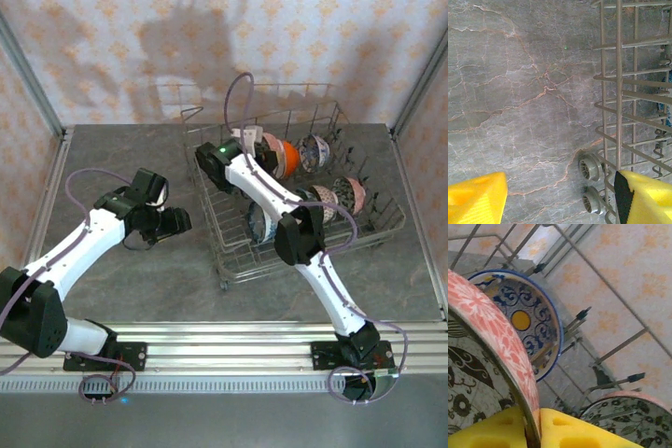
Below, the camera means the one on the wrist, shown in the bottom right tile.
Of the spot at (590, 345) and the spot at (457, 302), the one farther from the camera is the spot at (590, 345).
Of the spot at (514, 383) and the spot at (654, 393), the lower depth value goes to the spot at (514, 383).
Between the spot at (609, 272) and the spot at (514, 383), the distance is 54.9 cm.
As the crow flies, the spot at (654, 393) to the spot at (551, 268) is 36.2 cm.
